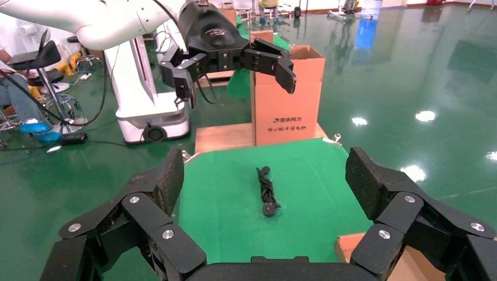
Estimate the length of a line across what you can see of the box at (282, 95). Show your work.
Real span ≈ 43.0 cm
Edges: (251, 95), (320, 95)
Span in pixels = 320 − 251 = 69 px
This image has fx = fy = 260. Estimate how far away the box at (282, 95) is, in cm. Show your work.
Distance = focal length × real span / span in pixels = 260 × 43.0 / 69 = 162.0 cm
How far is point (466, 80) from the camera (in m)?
3.088
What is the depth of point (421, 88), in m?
2.946
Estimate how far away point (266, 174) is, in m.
0.865
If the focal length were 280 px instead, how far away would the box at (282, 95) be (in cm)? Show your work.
Distance = focal length × real span / span in pixels = 280 × 43.0 / 69 = 174.5 cm
